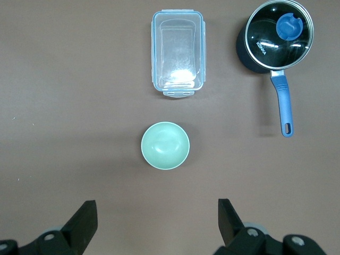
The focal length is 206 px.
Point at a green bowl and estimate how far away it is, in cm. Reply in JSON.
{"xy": [165, 144], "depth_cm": 61.4}
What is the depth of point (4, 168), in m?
0.621
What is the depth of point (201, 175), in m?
0.627
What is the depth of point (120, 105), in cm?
60.5
